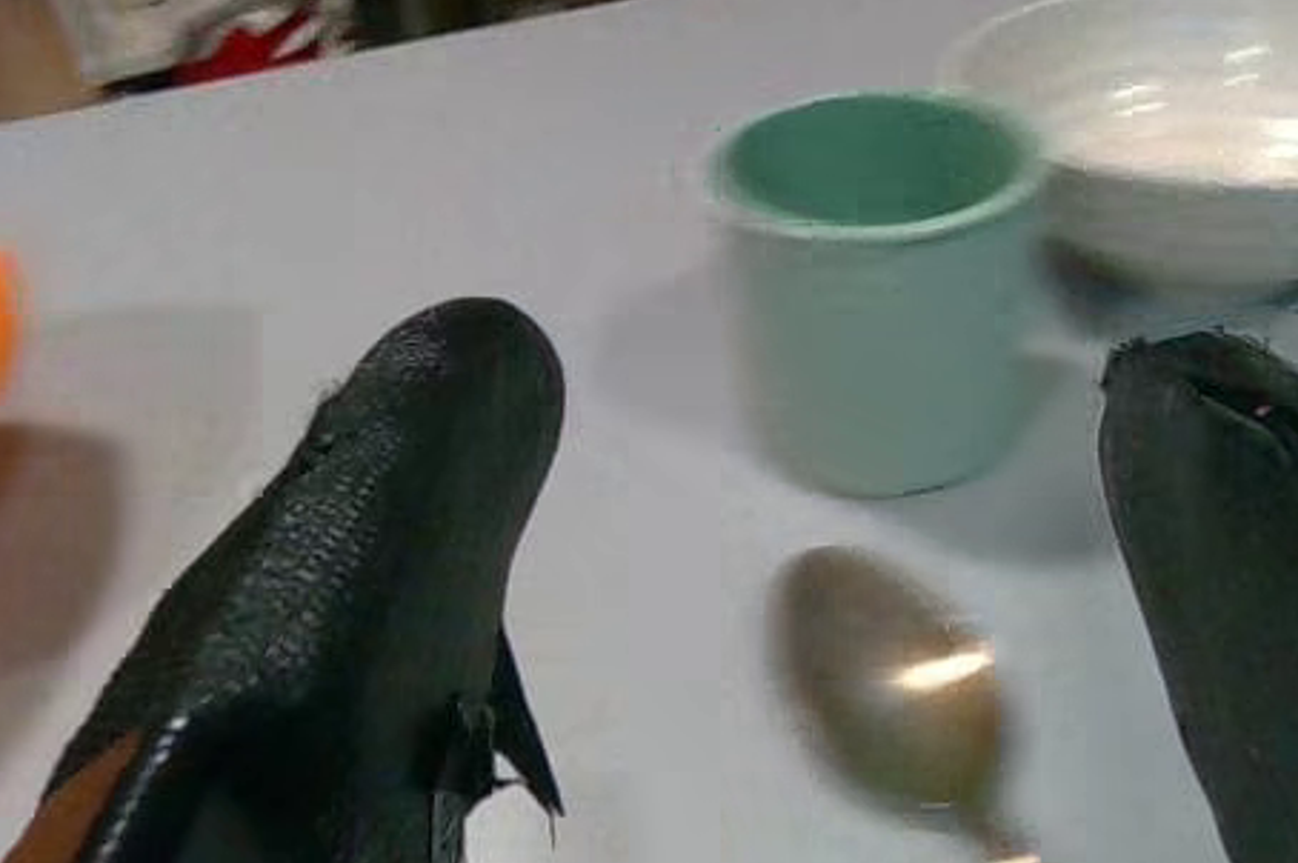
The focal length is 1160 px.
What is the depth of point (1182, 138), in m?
0.40
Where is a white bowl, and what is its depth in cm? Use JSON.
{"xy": [1245, 132], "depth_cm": 38.8}
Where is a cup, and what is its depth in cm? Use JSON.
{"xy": [913, 410], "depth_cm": 27.2}
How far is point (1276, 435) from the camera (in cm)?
7.5
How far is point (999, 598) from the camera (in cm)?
25.9
